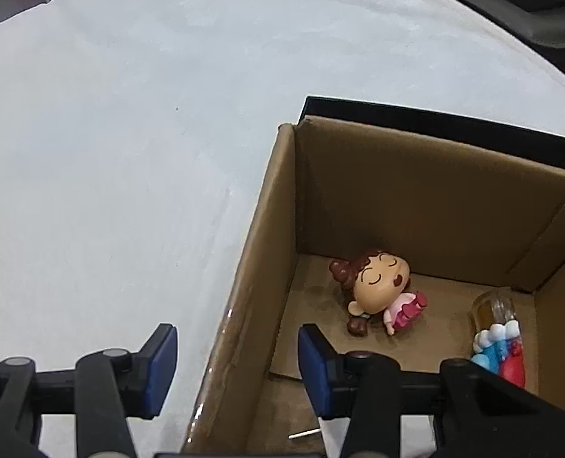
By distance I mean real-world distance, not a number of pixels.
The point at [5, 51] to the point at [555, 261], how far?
It's about 54.7 centimeters.
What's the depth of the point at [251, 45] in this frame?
About 36.4 centimeters.
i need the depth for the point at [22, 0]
Its depth is about 148.0 centimeters.
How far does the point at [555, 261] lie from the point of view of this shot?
Somewhere near 18.8 centimeters.
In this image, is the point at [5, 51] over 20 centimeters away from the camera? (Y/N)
Y
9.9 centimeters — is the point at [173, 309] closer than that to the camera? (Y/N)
N
